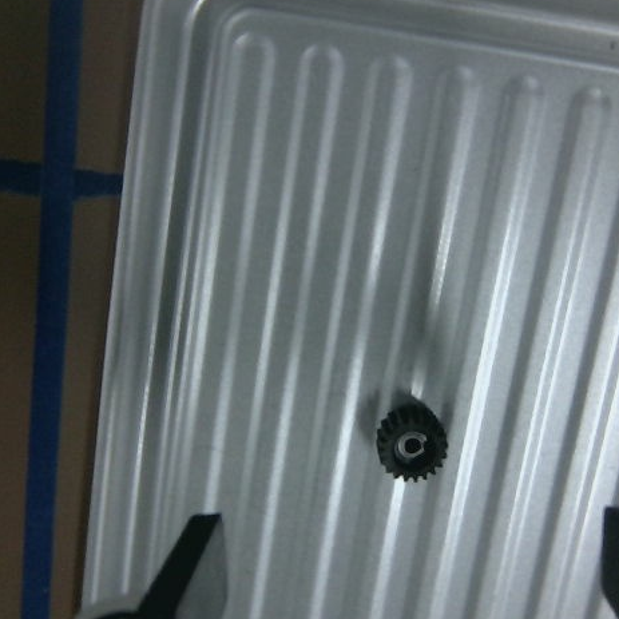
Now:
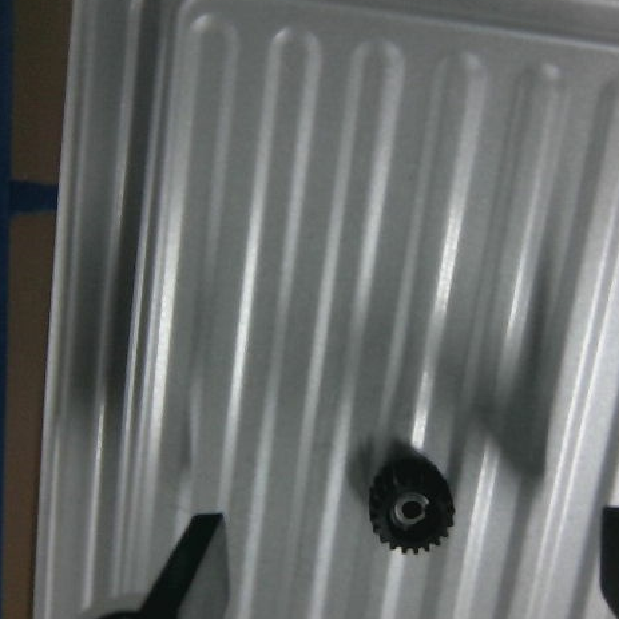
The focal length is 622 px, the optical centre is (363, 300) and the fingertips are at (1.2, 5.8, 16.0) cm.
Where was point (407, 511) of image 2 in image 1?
[408, 447]
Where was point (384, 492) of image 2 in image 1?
[390, 430]
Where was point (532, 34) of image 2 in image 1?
[517, 51]
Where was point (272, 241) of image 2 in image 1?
[298, 222]
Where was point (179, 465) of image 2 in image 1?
[215, 411]
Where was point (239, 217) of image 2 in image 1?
[272, 201]
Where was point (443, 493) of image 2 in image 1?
[438, 432]
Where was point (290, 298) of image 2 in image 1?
[313, 270]
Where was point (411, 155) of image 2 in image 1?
[416, 151]
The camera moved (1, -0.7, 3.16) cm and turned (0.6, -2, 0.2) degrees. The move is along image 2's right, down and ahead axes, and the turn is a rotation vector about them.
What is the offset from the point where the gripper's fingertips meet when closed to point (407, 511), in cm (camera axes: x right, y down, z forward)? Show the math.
Match in image 1: (408, 447)
Lens distortion: small
Without the rotation = (408, 447) rotated by (-0.6, 2, -0.2) degrees = (431, 454)
Parallax in y = 454 - 511 = -57 px
Pixels from centre = 454 - 300 = 154 px
Depth = (focal length * move down - pixels from centre * move ahead) / parallax = (622 * (-0.7) - 154 * 3.16) / (-57) = (-435.4 - 486.64) / (-57) = -922.04 / (-57) = 16.2 cm
Right of the camera = (x - centre x) * depth / focal length = (407 - 363) * 16.2 / 622 = 1.1 cm
Down from the camera = (y - centre y) * depth / focal length = (511 - 300) * 16.2 / 622 = 5.5 cm
Offset = (right, down, depth) - fingertips = (1.1, 5.5, 16.2) - (1.2, 5.8, 16.0) = (-0.1, -0.3, 0.2) cm
If I closed now, would that point be between the fingertips? yes
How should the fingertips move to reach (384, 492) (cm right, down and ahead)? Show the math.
Match in image 1: (390, 430)
Lens distortion: small
Without the rotation = (390, 430) rotated by (-0.6, 2, -0.2) degrees = (412, 437)
Parallax in y = 437 - 492 = -55 px
Pixels from centre = 437 - 300 = 137 px
Depth = (focal length * move down - pixels from centre * move ahead) / parallax = (622 * (-0.7) - 137 * 3.16) / (-55) = (-435.4 - 432.92) / (-55) = -868.32 / (-55) = 15.8 cm
Right of the camera = (x - centre x) * depth / focal length = (384 - 363) * 15.8 / 622 = 0.5 cm
Down from the camera = (y - centre y) * depth / focal length = (492 - 300) * 15.8 / 622 = 4.9 cm
Offset = (right, down, depth) - fingertips = (0.5, 4.9, 15.8) - (1.2, 5.8, 16.0) = (-0.7, -0.9, -0.2) cm
If I closed now, would that point be between the fingertips? yes
